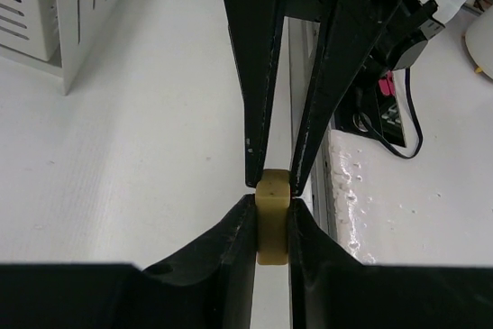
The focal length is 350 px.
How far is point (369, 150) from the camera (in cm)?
44.7
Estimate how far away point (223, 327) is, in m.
0.07
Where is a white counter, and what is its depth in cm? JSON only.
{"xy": [134, 168], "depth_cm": 30.8}
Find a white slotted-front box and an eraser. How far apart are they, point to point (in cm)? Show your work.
White slotted-front box: pixel (68, 14), depth ≈ 24.9 cm
Eraser: pixel (272, 199), depth ≈ 12.7 cm
Gap across the image ≈ 19.2 cm
Depth gap = 24.9 - 12.7 = 12.2 cm
Straight-line distance = sqrt(gap across the image^2 + depth gap^2) = sqrt(19.2^2 + 12.2^2) = 22.7 cm
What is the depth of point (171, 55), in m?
0.38
